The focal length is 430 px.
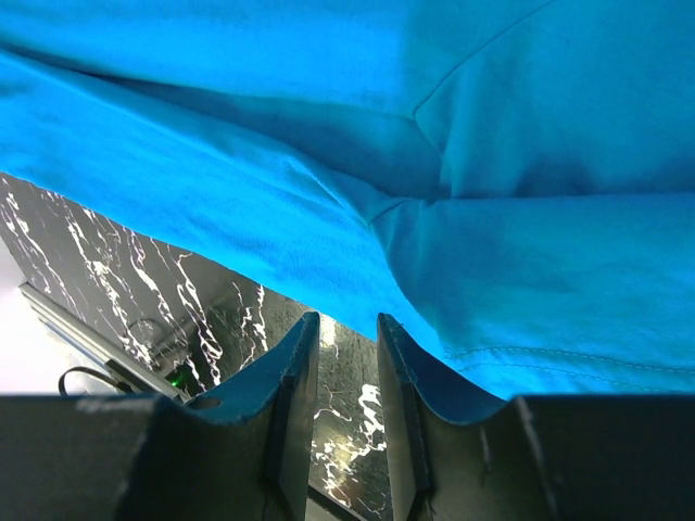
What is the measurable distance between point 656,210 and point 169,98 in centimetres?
20.0

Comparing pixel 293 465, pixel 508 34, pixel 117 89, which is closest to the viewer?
pixel 293 465

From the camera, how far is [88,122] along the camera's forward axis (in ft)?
0.837

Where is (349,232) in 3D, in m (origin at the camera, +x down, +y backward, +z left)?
(-0.014, -0.181, 0.001)

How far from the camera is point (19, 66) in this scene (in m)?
0.241

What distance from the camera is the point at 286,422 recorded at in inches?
2.97

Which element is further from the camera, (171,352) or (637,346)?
(171,352)

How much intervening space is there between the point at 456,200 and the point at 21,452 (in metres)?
0.121

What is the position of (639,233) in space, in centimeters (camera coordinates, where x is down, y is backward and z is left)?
(-0.8, -10.9, -7.4)

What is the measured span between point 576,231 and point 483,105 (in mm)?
44

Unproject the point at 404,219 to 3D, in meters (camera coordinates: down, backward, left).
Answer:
(-0.015, -0.141, -0.017)

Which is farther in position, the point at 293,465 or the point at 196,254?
the point at 196,254

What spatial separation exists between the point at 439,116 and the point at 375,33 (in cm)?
3.2

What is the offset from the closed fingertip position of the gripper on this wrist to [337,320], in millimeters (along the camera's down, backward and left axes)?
(9, -71, 6)

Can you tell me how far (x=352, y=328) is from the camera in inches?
8.52

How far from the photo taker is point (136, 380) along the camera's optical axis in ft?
1.726

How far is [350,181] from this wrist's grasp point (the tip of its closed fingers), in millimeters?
50

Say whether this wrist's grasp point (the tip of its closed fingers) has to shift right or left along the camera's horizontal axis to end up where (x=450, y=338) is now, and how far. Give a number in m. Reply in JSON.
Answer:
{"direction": "right", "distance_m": 0.036}

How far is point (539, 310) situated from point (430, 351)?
6.3 cm

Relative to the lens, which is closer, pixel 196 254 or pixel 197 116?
pixel 197 116

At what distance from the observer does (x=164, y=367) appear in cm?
45.8

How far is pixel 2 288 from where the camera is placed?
2.011 ft

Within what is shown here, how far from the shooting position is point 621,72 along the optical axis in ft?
0.331

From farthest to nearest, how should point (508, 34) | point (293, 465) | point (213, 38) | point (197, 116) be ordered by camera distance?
point (197, 116) → point (213, 38) → point (508, 34) → point (293, 465)

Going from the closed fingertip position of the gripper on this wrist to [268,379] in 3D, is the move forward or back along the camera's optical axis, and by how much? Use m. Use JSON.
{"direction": "back", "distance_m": 0.062}

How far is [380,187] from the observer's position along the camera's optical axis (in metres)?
0.159

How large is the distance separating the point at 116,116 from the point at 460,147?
0.201 m
